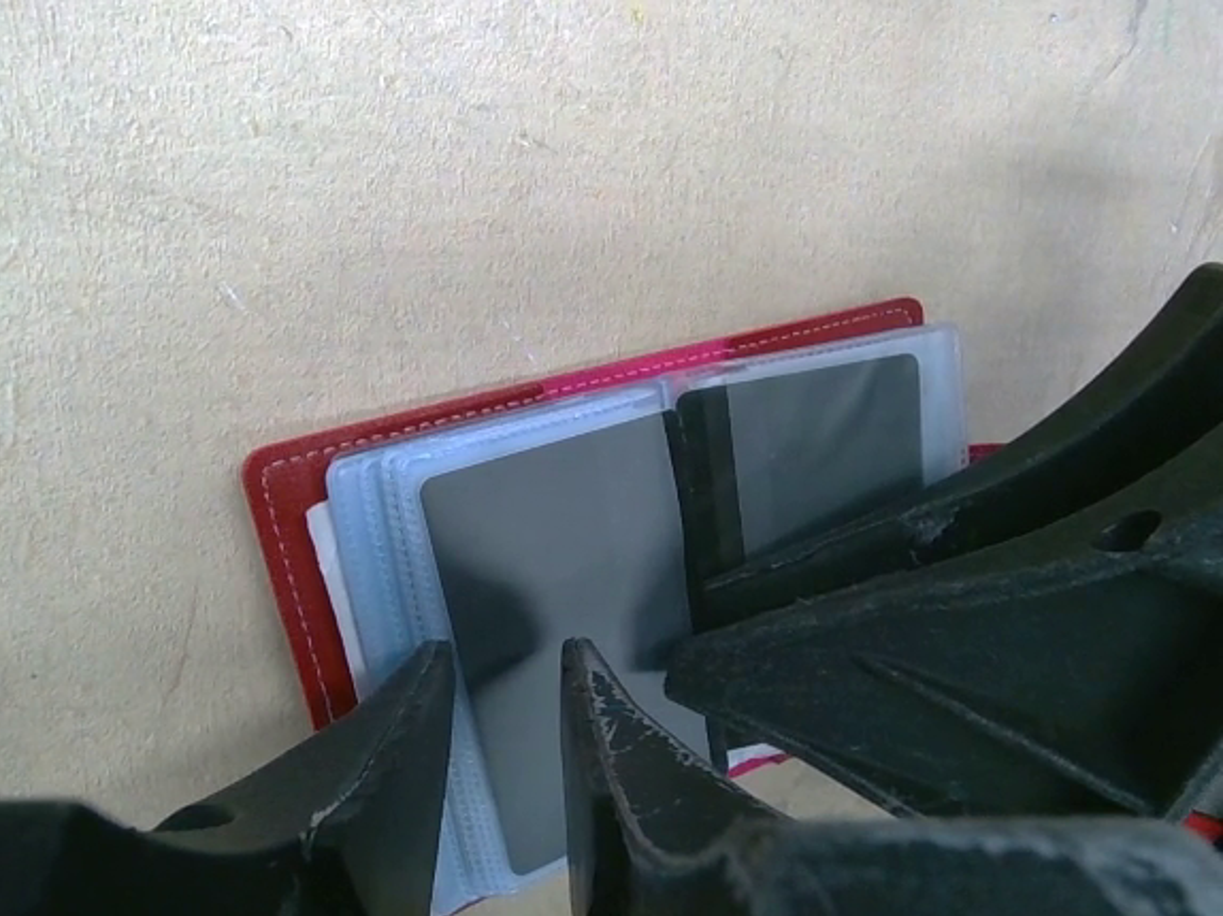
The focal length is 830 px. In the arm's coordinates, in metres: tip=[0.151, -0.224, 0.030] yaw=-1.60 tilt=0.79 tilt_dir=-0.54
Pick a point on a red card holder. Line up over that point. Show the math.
Red card holder: pixel (282, 473)
Where the gripper would land: (490, 646)
Gap right in the image ≈ -0.035 m
Gap up in the image ≈ 0.033 m
Image right, in the arm's axes = (cos(yaw), sin(yaw)) = (cos(-1.60), sin(-1.60)) = (-0.029, -1.000)
Image up, in the arm's axes = (-sin(yaw), cos(yaw)) = (1.000, -0.029)
Move = gap right * image right + gap up * image up = -0.035 * (-0.029, -1.000) + 0.033 * (1.000, -0.029) = (0.034, 0.034) m
Target = tip + move = (0.151, -0.224) + (0.034, 0.034) = (0.185, -0.190) m
Distance to move = sqrt(0.034^2 + 0.034^2) = 0.048 m
Lined up already (within 0.02 m)? 0.048 >= 0.02, so no
